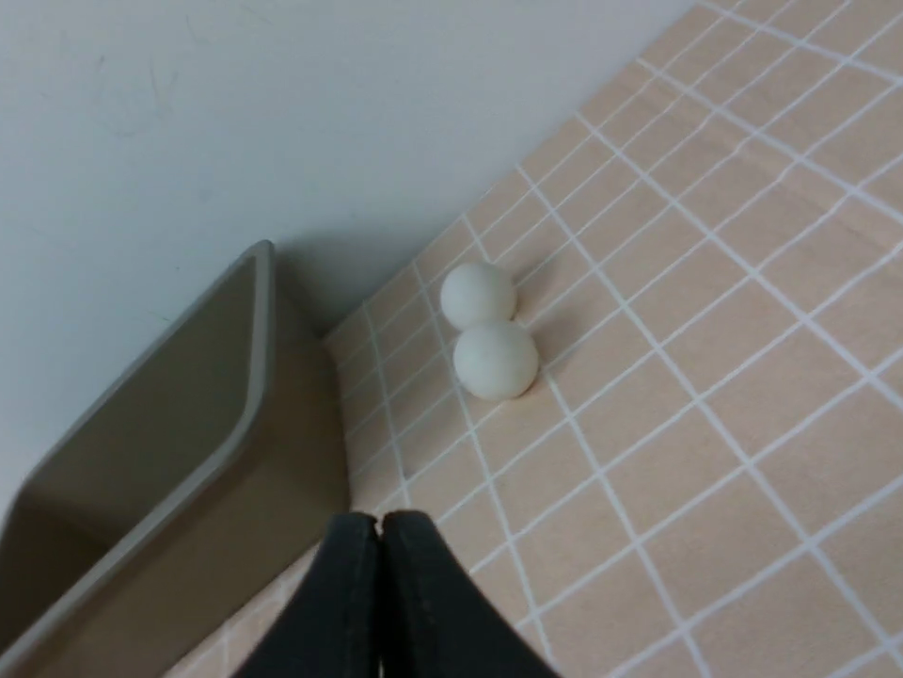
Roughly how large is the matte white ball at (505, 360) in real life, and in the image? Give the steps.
Physical span ≈ 3.9 cm
Endpoints: (453, 360), (538, 360)
Apparent span = 538 − 453 = 85 px
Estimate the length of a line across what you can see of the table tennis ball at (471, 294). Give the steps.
Physical span ≈ 3.8 cm
Endpoints: (440, 302), (512, 285)
Apparent span = √((512 − 440)² + (302 − 285)²) = 74 px
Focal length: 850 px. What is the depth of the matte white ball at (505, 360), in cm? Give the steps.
Distance = focal length × physical span / apparent span = 850 × 3.9 / 85 = 39.0 cm
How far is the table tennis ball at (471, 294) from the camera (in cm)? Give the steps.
Distance = focal length × physical span / apparent span = 850 × 3.8 / 74 = 43.6 cm
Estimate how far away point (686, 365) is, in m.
0.345
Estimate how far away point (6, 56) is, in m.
0.523
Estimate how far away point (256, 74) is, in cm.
53.6
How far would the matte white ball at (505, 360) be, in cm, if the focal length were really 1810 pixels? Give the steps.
Distance = focal length × physical span / apparent span = 1810 × 3.9 / 85 = 83.0 cm
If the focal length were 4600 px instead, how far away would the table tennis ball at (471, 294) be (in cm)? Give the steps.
Distance = focal length × physical span / apparent span = 4600 × 3.8 / 74 = 236.2 cm
